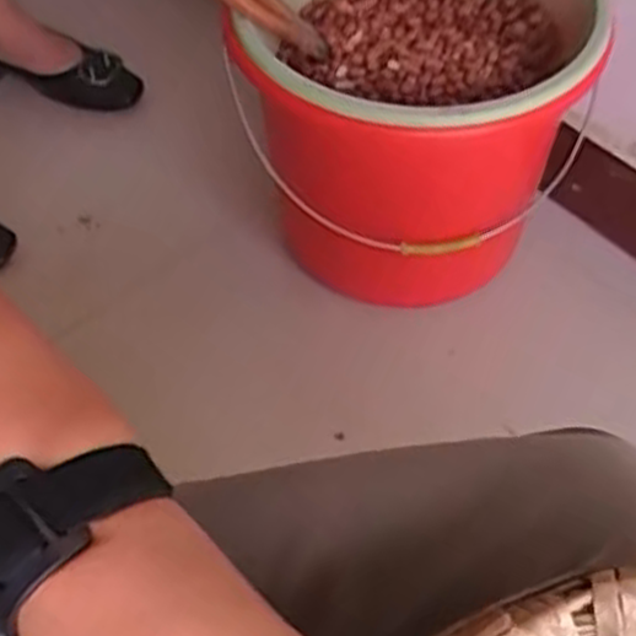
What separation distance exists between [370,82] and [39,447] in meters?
0.626

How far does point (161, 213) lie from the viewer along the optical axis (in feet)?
4.519

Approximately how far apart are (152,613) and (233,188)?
1.103 metres

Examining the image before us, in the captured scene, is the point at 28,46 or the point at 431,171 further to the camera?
the point at 28,46

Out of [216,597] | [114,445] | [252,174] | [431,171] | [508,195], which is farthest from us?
[252,174]

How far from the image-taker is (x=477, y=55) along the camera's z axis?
2.849ft

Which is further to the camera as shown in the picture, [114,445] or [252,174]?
[252,174]

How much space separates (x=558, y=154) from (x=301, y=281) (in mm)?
383

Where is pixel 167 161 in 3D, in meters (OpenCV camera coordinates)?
(-0.209, -0.217, 1.362)

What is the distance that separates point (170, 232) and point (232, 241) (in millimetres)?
98

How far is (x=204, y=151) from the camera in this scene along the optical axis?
53.02 inches

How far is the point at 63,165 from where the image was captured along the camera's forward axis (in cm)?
138.6

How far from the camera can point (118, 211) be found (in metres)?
1.398

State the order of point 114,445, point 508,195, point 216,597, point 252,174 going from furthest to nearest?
1. point 252,174
2. point 508,195
3. point 114,445
4. point 216,597

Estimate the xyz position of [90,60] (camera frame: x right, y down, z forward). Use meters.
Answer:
(-0.279, -0.315, 1.212)

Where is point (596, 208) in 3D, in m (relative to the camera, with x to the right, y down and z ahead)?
(0.305, -0.120, 1.051)

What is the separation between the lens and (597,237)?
107.5cm

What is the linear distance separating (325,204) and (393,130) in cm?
13.1

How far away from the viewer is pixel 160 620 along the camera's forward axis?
0.863ft

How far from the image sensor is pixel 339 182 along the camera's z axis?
807 millimetres

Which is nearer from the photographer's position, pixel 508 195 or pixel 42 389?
pixel 42 389

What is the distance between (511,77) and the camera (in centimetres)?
84.6

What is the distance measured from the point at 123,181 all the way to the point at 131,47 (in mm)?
185
